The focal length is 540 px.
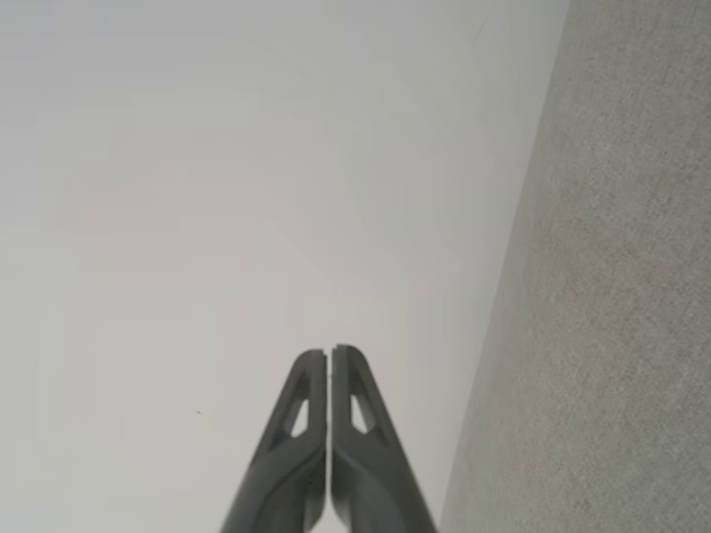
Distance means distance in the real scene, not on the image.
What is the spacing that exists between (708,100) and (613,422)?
0.146m

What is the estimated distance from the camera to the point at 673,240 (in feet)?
0.739

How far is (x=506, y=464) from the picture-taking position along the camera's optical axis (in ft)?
1.356

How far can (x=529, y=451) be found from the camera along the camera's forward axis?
0.363 metres

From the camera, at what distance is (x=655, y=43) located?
0.246 m

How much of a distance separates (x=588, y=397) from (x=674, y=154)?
12.8cm

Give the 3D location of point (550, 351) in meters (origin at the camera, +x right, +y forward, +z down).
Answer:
(0.119, 0.341, 0.052)

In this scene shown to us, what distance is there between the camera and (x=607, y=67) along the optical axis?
0.955ft

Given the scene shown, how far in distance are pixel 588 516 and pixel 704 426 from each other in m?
0.106

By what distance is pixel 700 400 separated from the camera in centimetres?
20.6

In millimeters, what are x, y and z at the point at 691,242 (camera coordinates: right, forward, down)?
(128, 214, -9)

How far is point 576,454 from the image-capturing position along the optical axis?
11.75 inches

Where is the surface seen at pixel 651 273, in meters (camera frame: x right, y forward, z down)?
(0.126, 0.239, 0.003)

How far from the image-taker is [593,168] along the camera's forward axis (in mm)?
299

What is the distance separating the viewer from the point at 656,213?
0.776ft
